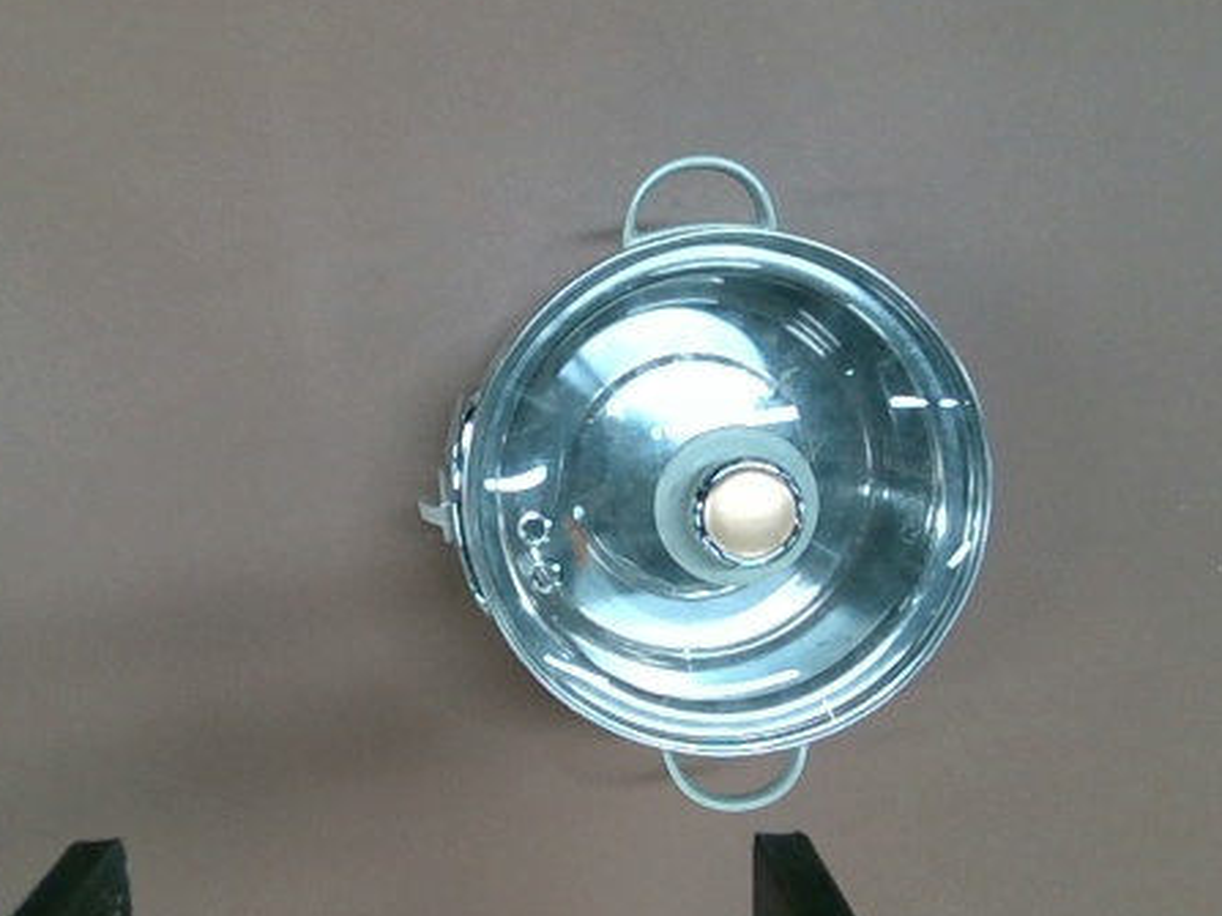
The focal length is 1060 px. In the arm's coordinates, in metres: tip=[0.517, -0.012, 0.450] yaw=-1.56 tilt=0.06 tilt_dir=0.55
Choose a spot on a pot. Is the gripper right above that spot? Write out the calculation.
Pot: pixel (714, 504)
Spot straight below the gripper: (504, 550)
Error right in the picture ~ 0.086 m
Error up in the picture ~ 0.027 m
Picture right, in the arm's axes = (cos(yaw), sin(yaw)) = (cos(-1.56), sin(-1.56)) = (0.011, -1.000)
Picture up, in the arm's axes = (-sin(yaw), cos(yaw)) = (1.000, 0.011)
Move = error right * picture right + error up * picture up = 0.086 * (0.011, -1.000) + 0.027 * (1.000, 0.011) = (0.028, -0.086) m
Target = tip + move = (0.517, -0.012) + (0.028, -0.086) = (0.545, -0.098) m
Length of the move = sqrt(0.028**2 + (-0.086)**2) = 0.090 m
Lined up (within 0.02 m)? 0.090 >= 0.02, so no
